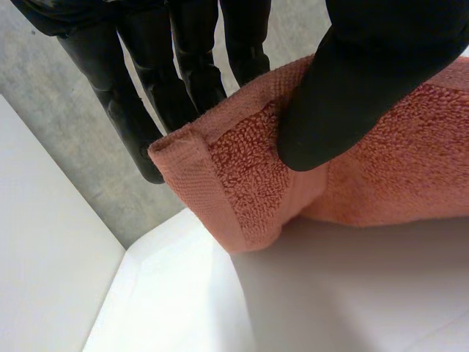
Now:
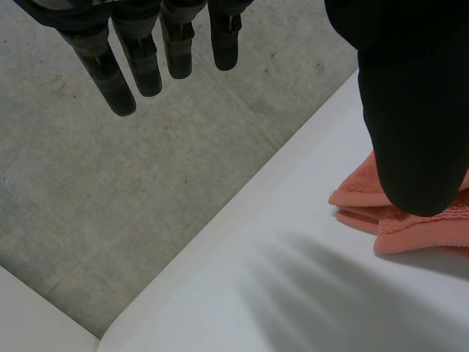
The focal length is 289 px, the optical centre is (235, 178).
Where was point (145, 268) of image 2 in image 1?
[176, 199]
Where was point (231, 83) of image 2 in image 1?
[294, 45]
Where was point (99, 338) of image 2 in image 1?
[125, 248]
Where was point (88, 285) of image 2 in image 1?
[124, 201]
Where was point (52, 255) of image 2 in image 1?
[99, 167]
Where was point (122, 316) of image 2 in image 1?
[148, 235]
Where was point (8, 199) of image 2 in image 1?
[72, 108]
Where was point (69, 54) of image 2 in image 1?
out of view
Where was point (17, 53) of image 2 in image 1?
out of view
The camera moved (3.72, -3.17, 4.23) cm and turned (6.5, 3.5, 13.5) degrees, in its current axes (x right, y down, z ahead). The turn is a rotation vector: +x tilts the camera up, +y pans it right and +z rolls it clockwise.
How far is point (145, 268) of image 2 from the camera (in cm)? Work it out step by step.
Match in image 1: (176, 199)
Lens distortion: small
Without the rotation = (176, 199) rotated by (-6.5, -3.5, -13.5) degrees = (167, 248)
Shift in x = 167 - 145 = 22 px
Pixels from centre = 167 - 235 = -68 px
Depth = (focal length × move right - pixels from centre × move ahead) / shift = (289 × 3.72 - (-68) × 4.23) / 22 = (1075.08 - (-287.64)) / 22 = 1362.72 / 22 = 61.9 cm
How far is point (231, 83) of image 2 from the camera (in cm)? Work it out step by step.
Match in image 1: (294, 45)
Lens distortion: small
Without the rotation = (294, 45) rotated by (-6.5, -3.5, -13.5) degrees = (247, 76)
Shift in x = 247 - 231 = 16 px
Pixels from centre = 247 - 235 = 12 px
Depth = (focal length × move right - pixels from centre × move ahead) / shift = (289 × 3.72 - 12 × 4.23) / 16 = (1075.08 - 50.76) / 16 = 1024.32 / 16 = 64.0 cm
